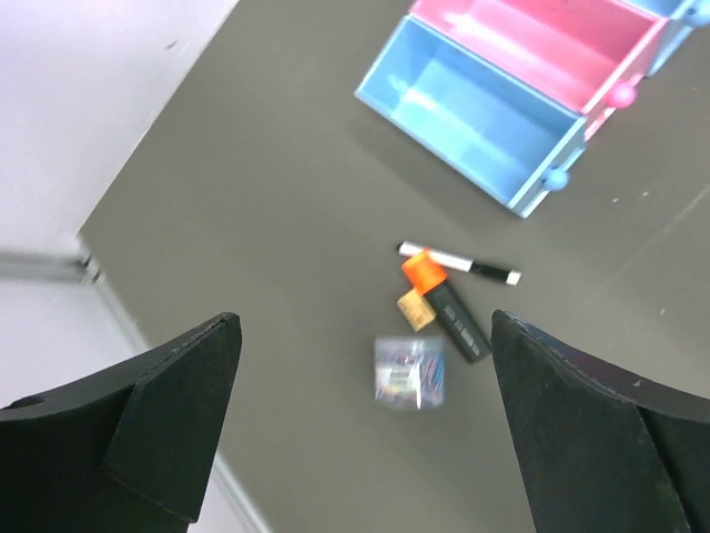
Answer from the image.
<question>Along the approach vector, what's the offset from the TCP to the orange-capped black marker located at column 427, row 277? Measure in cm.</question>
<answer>15.5 centimeters</answer>
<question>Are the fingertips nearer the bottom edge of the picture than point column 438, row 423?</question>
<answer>No</answer>
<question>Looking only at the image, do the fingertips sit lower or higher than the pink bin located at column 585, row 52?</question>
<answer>Lower</answer>
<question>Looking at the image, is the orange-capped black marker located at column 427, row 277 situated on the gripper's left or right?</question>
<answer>Right</answer>
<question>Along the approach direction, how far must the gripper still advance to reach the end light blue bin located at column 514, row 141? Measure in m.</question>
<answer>0.245 meters</answer>
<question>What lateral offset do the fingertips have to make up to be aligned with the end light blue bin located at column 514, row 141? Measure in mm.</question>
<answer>Right: 130 millimeters</answer>
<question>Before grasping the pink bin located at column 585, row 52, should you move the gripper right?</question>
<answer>Yes</answer>
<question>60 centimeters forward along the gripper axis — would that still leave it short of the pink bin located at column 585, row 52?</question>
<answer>No</answer>
